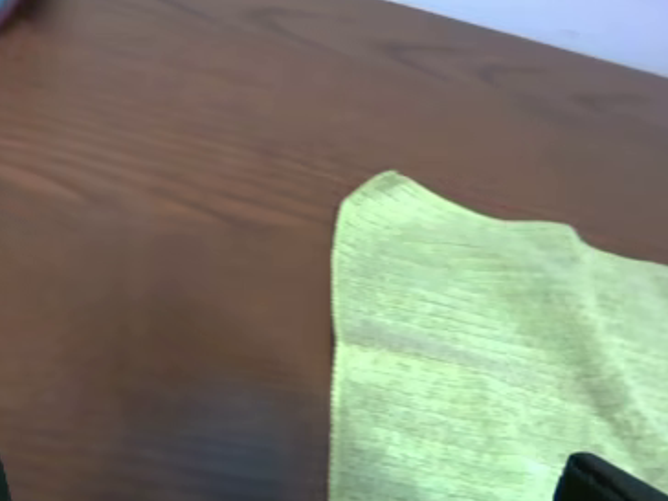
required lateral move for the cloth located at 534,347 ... right
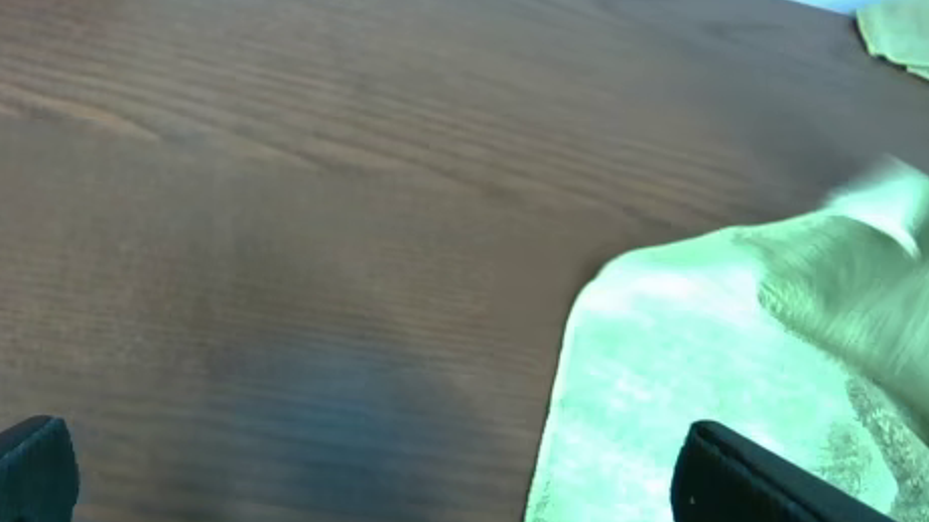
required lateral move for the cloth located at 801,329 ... right
